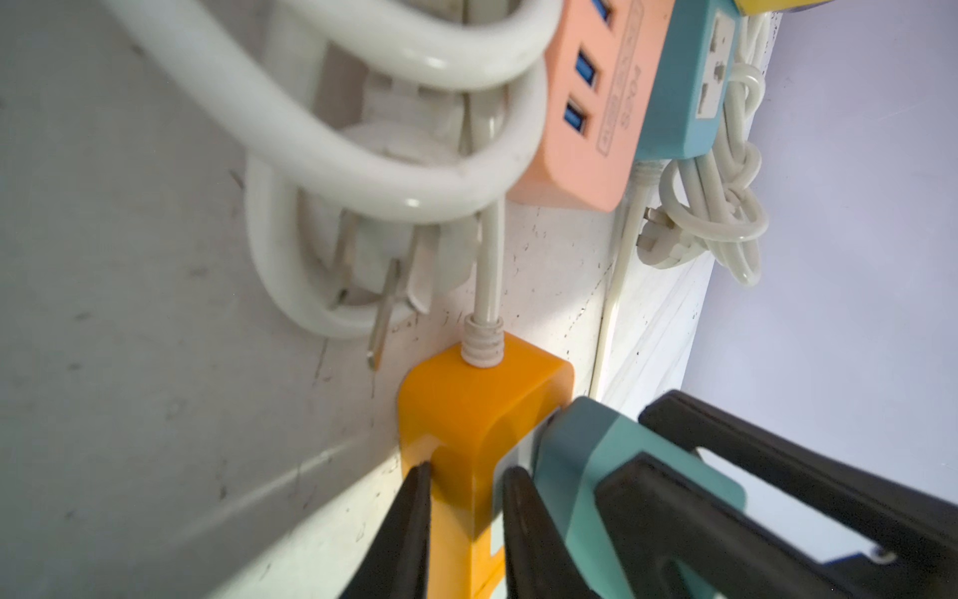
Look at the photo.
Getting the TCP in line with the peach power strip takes 3.0 cm to the right and 10.0 cm up.
